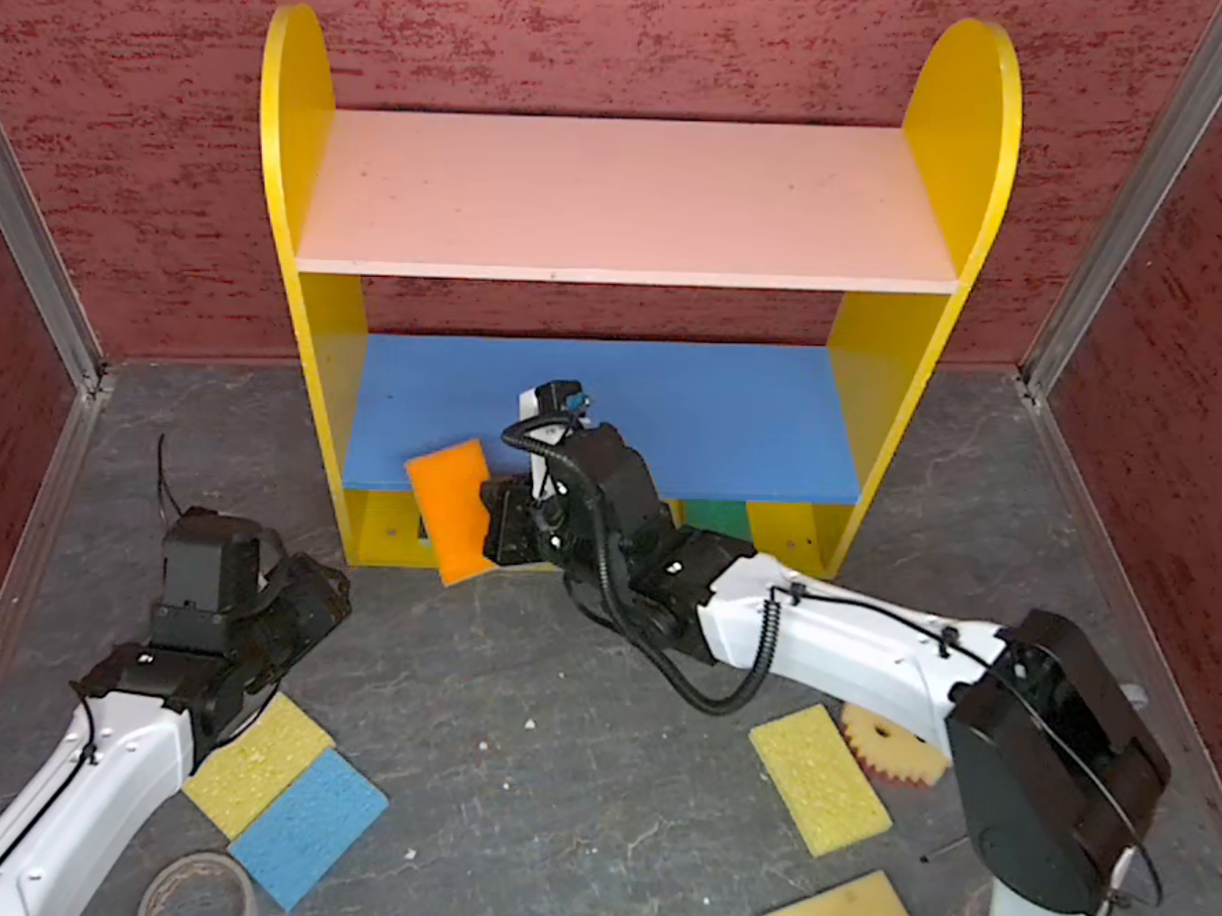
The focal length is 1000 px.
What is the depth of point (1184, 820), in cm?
89.2
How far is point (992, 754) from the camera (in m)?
0.49
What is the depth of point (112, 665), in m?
0.62
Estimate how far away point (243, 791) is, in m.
0.88
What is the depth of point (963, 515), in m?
1.11
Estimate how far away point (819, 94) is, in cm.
98.7
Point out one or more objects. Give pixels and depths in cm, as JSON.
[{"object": "yellow sponge", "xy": [808, 762], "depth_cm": 90.3}, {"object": "clear tape roll", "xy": [200, 909], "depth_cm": 82.9}]
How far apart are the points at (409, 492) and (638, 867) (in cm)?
37.8
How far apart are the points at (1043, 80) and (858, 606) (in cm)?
69.1
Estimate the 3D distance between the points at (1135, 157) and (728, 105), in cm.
44.4
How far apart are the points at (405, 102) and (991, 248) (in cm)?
56.6
